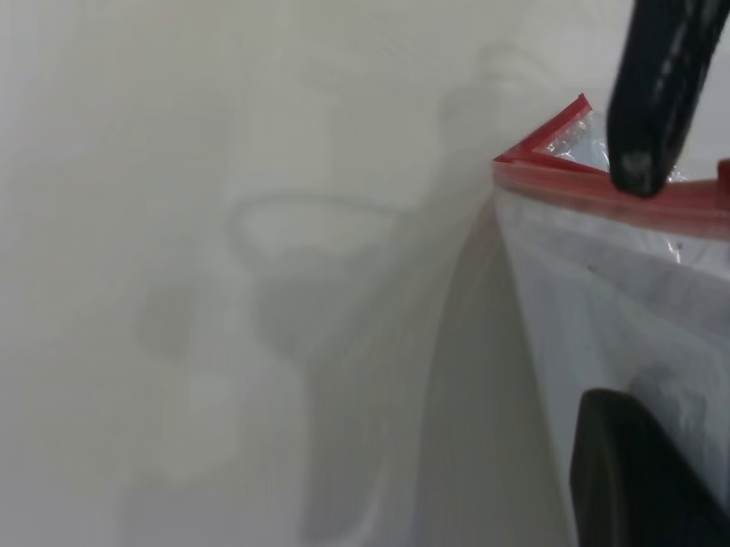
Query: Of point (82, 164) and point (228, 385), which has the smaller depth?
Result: point (228, 385)
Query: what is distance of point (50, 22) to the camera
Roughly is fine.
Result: around 319 mm
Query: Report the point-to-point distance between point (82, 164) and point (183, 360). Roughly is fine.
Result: around 97 mm
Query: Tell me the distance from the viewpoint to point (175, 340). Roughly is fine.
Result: around 239 mm
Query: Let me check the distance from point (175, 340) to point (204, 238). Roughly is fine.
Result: around 46 mm
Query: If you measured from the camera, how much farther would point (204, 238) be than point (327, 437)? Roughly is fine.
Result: around 37 mm
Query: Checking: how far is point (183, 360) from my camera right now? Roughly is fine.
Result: around 235 mm
